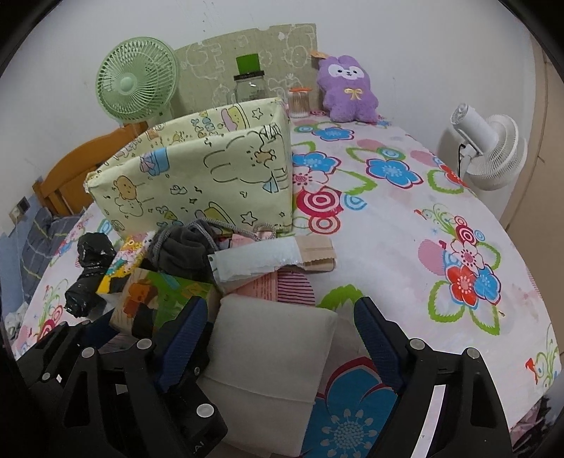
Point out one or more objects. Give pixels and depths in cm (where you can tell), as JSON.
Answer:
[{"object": "white padded mailer", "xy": [254, 264], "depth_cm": 13.7}, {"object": "white soft cushion", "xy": [268, 352], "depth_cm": 9.9}, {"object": "swab jar", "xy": [300, 102], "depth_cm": 46.1}, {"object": "purple plush", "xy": [347, 88], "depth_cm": 38.8}, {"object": "white fan", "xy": [490, 148]}, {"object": "flowered cloth", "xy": [405, 247], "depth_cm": 16.5}]

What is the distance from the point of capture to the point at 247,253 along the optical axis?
0.472 feet

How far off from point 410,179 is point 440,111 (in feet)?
1.88

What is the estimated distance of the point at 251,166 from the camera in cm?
14.4

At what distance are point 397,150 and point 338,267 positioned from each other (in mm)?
271

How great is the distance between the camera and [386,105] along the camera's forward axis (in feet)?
1.67

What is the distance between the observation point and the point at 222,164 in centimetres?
14.3

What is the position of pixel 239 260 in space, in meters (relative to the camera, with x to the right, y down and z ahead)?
(-0.027, 0.012, 0.140)

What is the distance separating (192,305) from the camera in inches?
3.79

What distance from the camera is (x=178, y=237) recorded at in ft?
0.52

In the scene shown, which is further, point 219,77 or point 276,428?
point 219,77

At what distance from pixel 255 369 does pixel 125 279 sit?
133 mm

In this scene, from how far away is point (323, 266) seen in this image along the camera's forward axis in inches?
6.18

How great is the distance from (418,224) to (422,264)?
0.05 metres

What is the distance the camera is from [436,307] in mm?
122

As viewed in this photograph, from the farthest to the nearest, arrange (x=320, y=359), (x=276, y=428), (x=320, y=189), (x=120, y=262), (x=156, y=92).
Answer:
1. (x=156, y=92)
2. (x=320, y=189)
3. (x=120, y=262)
4. (x=320, y=359)
5. (x=276, y=428)

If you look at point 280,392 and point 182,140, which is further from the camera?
point 182,140

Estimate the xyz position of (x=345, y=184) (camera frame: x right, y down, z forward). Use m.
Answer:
(0.076, -0.067, 0.240)
